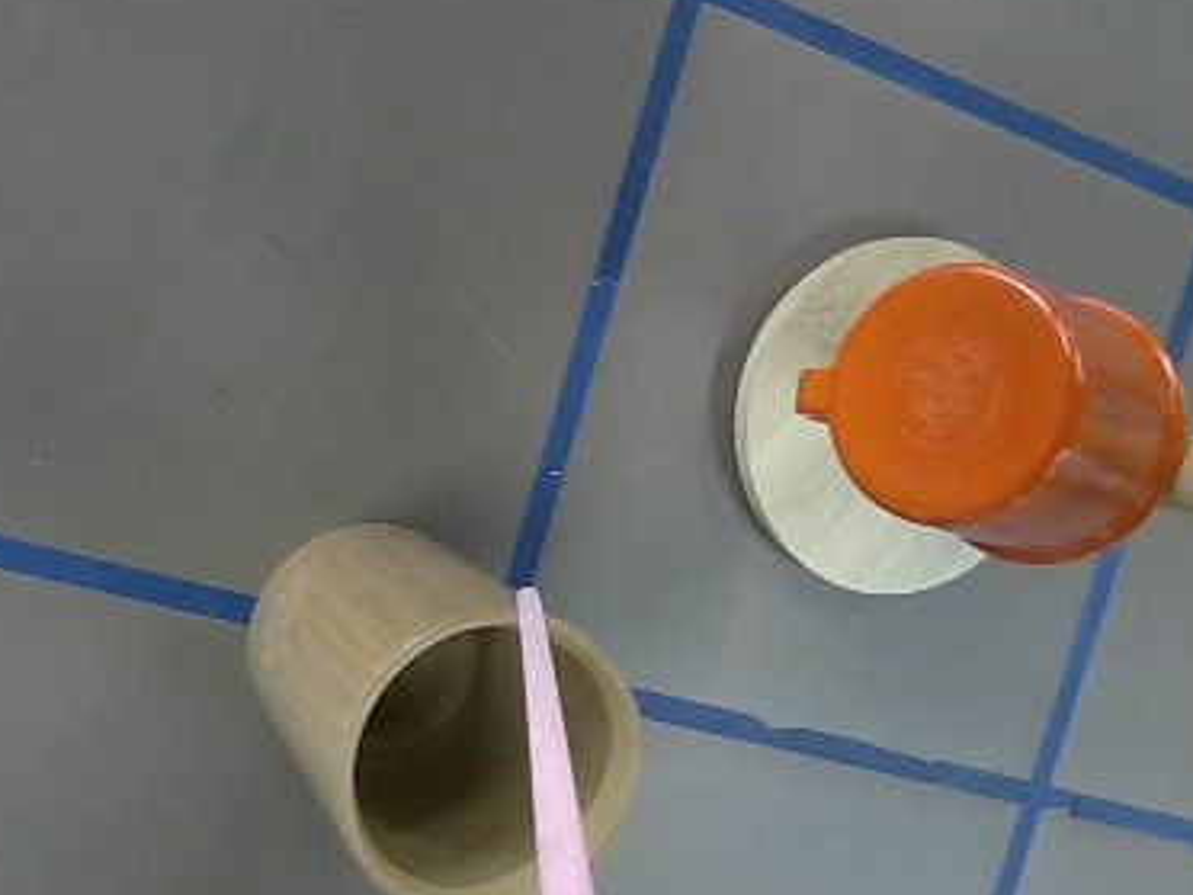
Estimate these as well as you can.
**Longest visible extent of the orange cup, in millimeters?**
88

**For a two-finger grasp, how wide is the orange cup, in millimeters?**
63

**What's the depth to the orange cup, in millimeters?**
360

